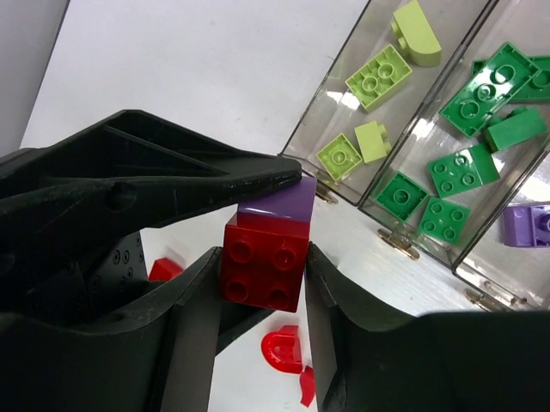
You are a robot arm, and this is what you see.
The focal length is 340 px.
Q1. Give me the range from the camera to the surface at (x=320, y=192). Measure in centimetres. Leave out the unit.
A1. 30

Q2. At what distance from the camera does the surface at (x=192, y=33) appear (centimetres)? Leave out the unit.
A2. 39

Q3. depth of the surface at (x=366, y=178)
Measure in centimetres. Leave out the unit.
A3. 31

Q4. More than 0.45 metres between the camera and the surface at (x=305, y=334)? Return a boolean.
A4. False

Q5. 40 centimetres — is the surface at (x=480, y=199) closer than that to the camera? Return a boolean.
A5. True

